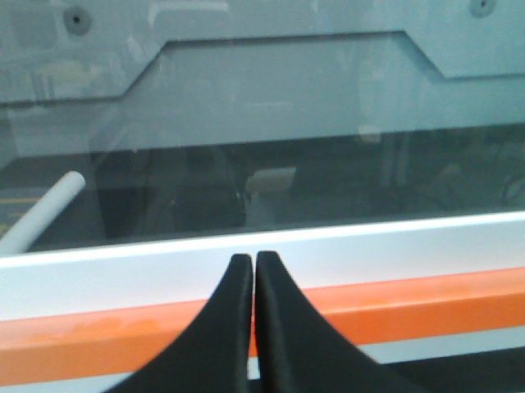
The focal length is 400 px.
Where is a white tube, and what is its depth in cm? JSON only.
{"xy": [45, 211], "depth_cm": 57.5}
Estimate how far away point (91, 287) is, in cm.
22.4
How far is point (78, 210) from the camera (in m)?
0.65
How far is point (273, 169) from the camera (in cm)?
79.1
